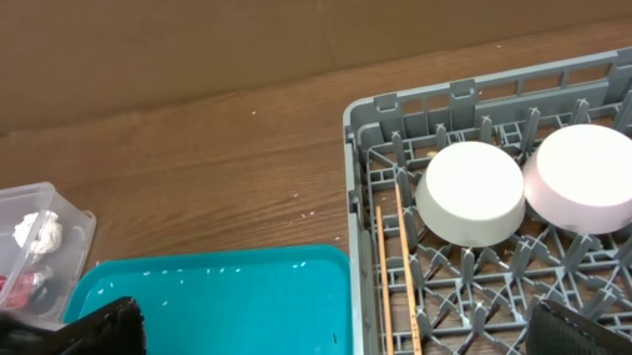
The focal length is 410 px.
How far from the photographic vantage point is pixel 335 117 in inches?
25.69

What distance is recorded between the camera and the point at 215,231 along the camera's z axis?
0.597m

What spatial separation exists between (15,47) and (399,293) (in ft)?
2.476

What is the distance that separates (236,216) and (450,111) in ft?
1.098

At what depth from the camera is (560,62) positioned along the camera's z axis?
45.7 cm

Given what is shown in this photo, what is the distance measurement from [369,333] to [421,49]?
47.9 cm

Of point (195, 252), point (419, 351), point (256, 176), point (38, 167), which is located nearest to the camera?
point (419, 351)

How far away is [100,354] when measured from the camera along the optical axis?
80 mm

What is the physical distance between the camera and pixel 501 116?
51.4cm

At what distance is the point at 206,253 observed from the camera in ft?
1.837

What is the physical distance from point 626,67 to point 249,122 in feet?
1.778

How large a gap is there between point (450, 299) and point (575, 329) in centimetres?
38.7

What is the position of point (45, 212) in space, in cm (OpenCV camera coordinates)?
(-37.2, 4.8, 57.0)

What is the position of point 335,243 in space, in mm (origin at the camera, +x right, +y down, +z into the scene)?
(27, 86, 528)

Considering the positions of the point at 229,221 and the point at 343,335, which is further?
the point at 229,221

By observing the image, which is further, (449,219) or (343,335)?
(343,335)

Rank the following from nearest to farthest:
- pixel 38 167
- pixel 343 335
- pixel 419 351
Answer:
pixel 419 351 → pixel 343 335 → pixel 38 167

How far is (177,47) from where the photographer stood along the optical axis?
69.3cm

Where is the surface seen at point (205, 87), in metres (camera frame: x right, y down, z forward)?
(-0.207, -0.169, 0.767)

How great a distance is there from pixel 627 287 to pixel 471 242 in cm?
15.9

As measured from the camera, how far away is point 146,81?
2.496 ft

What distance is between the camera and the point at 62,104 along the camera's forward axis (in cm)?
82.8

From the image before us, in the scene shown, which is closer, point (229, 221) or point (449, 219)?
point (449, 219)
